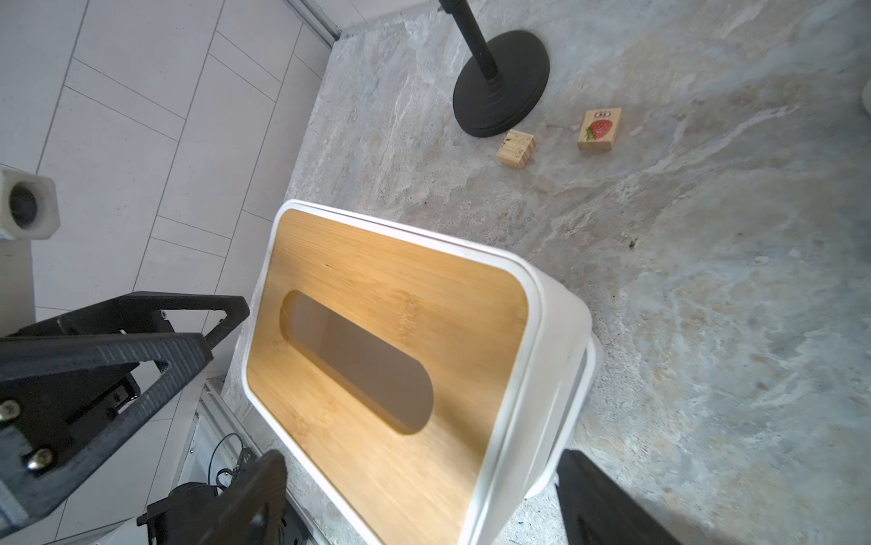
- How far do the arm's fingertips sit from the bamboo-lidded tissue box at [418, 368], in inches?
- 1.7 inches.
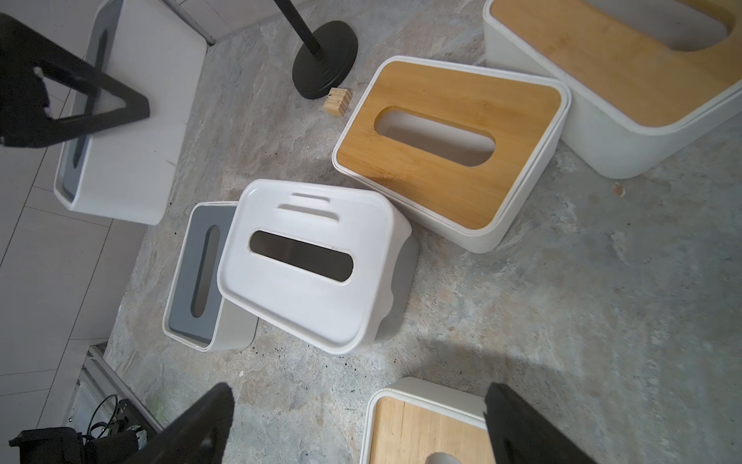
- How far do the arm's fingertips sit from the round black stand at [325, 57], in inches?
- 17.5 inches.
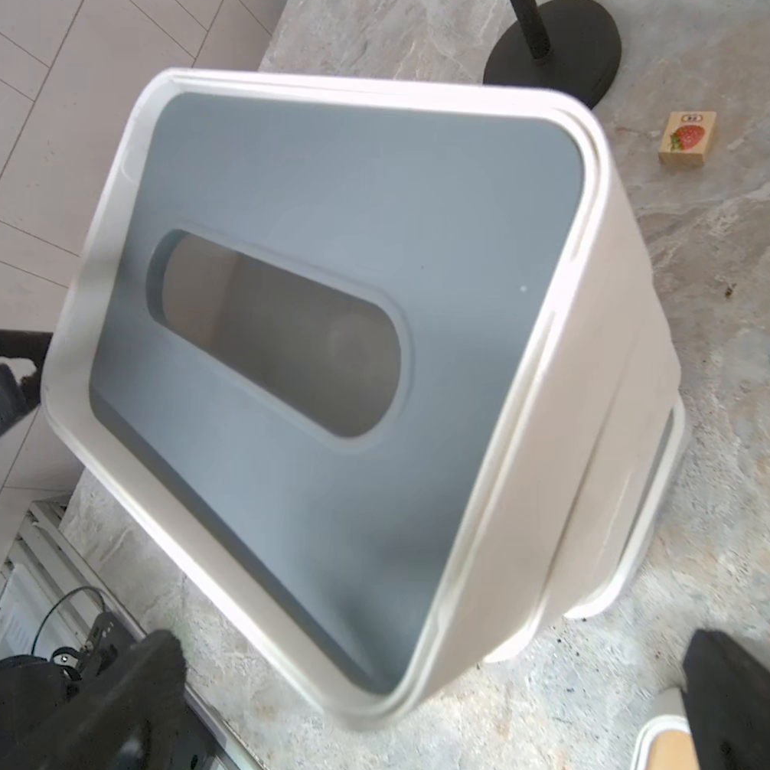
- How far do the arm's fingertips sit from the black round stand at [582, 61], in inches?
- 17.1 inches.
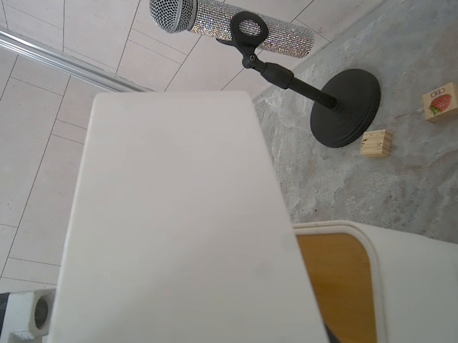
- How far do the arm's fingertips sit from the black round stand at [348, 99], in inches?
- 16.2 inches.
